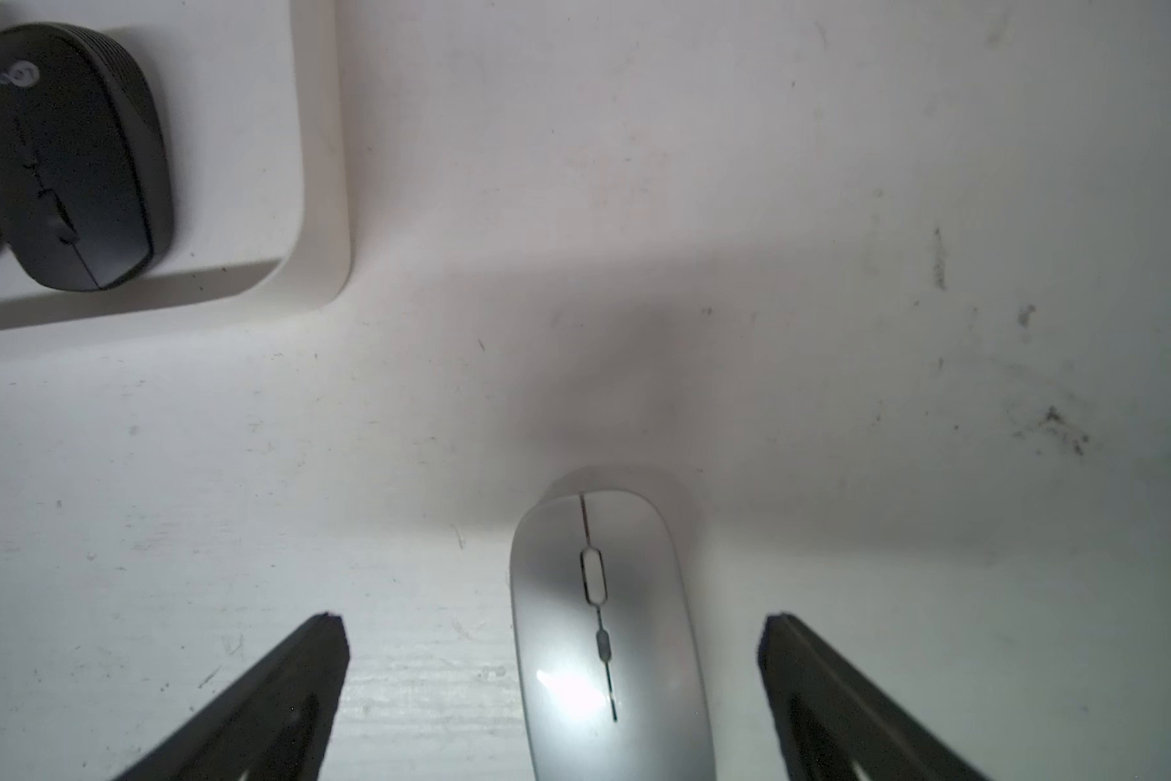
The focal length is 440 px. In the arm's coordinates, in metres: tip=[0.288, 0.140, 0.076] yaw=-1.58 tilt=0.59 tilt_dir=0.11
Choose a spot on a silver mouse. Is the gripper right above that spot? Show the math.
Silver mouse: pixel (613, 698)
Spot straight below the gripper: (559, 575)
Offset right in the picture ≈ 0.017 m
Offset up in the picture ≈ -0.033 m
Picture right, in the arm's axes = (cos(yaw), sin(yaw)) = (cos(-1.58), sin(-1.58)) = (-0.009, -1.000)
Picture up, in the arm's axes = (-sin(yaw), cos(yaw)) = (1.000, -0.009)
Move = offset right × picture right + offset up × picture up = 0.017 × (-0.009, -1.000) + (-0.033) × (1.000, -0.009) = (-0.033, -0.017) m
New position = tip + move = (0.288, 0.140) + (-0.033, -0.017) = (0.255, 0.123) m
Distance to move = √((-0.033)² + (-0.017)²) = 0.037 m
Lined up (within 0.02 m)? 0.037 ≥ 0.02, so no
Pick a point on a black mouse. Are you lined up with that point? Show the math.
Black mouse: pixel (58, 109)
Spot straight below the gripper: (559, 575)
Offset right in the picture ≈ -0.180 m
Offset up in the picture ≈ 0.149 m
Picture right, in the arm's axes = (cos(yaw), sin(yaw)) = (cos(-1.58), sin(-1.58)) = (-0.009, -1.000)
Picture up, in the arm's axes = (-sin(yaw), cos(yaw)) = (1.000, -0.009)
Move = offset right × picture right + offset up × picture up = -0.180 × (-0.009, -1.000) + 0.149 × (1.000, -0.009) = (0.151, 0.179) m
New position = tip + move = (0.288, 0.140) + (0.151, 0.179) = (0.439, 0.319) m
Distance to move = √(0.151² + 0.179²) = 0.234 m
Lined up (within 0.02 m)? 0.234 ≥ 0.02, so no
